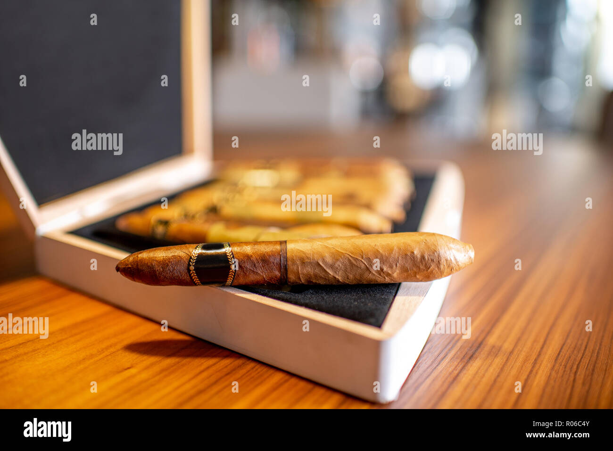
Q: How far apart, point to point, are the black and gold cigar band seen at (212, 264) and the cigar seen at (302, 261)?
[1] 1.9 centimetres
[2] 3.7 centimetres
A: [2] 3.7 centimetres
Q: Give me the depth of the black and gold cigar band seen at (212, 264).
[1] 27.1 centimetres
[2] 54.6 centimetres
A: [1] 27.1 centimetres
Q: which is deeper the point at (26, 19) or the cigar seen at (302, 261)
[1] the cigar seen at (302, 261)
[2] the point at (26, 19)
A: [2] the point at (26, 19)
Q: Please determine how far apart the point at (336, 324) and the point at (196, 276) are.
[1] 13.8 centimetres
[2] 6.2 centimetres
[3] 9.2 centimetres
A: [2] 6.2 centimetres
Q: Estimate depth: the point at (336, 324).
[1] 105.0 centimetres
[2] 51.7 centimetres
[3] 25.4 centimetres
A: [3] 25.4 centimetres
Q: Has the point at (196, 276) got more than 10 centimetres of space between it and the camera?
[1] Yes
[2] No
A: [1] Yes
